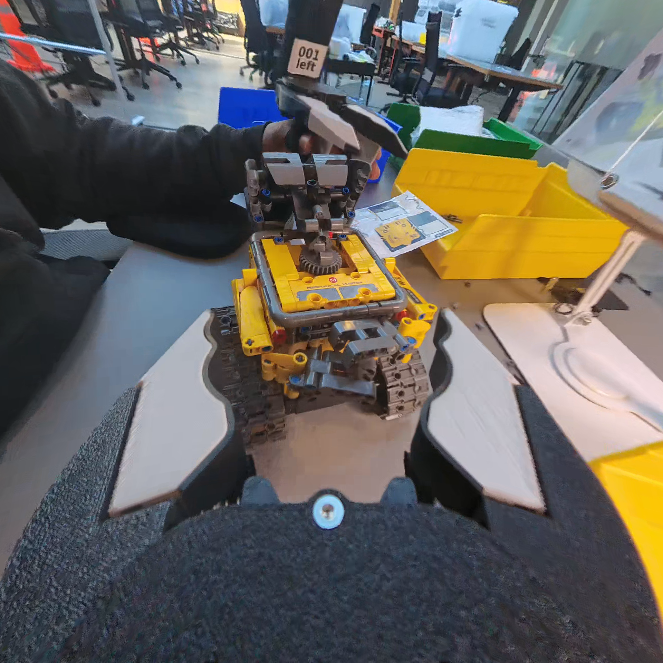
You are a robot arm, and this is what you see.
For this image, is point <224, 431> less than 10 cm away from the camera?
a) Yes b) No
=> a)
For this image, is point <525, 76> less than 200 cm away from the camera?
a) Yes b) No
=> b)
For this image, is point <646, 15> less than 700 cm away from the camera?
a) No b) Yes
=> b)
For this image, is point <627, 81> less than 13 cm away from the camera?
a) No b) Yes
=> a)
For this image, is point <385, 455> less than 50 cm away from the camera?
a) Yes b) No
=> a)
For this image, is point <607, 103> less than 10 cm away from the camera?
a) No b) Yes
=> a)
